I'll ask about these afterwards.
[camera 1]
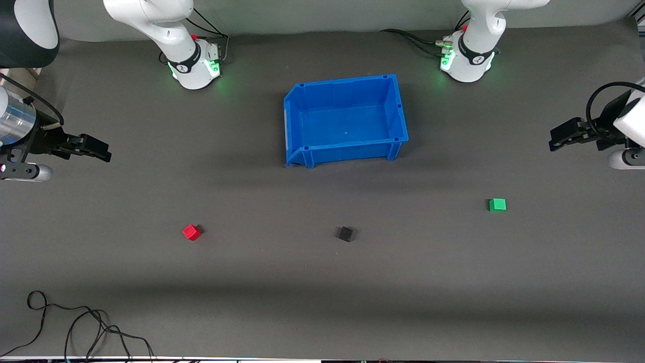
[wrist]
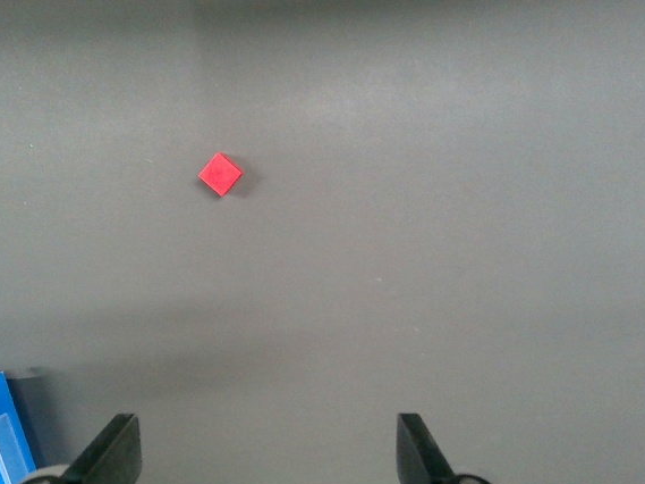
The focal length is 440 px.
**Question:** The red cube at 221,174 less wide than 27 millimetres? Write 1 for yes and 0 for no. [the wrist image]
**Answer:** 0

